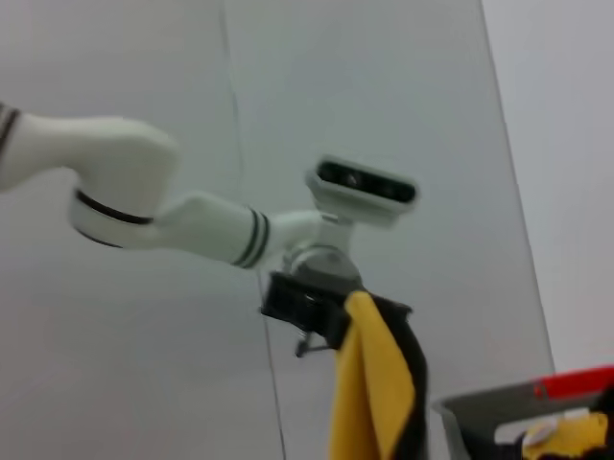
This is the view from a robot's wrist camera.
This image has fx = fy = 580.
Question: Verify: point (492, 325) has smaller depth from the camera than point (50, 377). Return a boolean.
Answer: False

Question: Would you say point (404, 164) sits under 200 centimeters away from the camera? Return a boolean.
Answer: True

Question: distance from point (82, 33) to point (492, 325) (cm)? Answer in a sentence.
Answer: Taking depth into account, point (82, 33) and point (492, 325) are 67.4 centimeters apart.

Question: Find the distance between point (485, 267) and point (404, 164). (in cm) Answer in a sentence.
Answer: The Euclidean distance from point (485, 267) to point (404, 164) measures 18.7 centimeters.

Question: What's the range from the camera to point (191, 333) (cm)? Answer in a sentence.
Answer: The distance between the camera and point (191, 333) comes out to 73.3 centimeters.

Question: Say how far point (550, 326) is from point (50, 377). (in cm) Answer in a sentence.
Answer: The vector from point (550, 326) to point (50, 377) has a length of 66.2 centimeters.

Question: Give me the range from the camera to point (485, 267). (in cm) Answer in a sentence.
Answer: The camera depth at point (485, 267) is 82.6 centimeters.

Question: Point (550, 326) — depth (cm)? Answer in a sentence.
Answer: In this image, the depth of point (550, 326) is roughly 82.9 centimeters.

